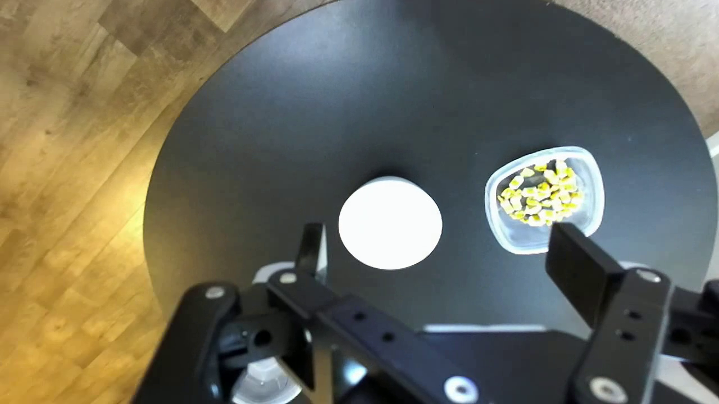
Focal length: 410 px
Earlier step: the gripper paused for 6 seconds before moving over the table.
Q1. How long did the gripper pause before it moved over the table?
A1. 6 seconds

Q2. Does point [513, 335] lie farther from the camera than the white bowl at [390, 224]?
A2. no

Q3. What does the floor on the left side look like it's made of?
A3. It looks like wood or wood-effect planks.

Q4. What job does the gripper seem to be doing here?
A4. Possibly handling items on a table

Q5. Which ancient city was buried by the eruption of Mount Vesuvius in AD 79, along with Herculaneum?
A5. Pompeii

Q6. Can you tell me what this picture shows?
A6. A black gripper is held over a dark round table with a plain white round object and a translucent container of small yellow-and-white pieces on it.

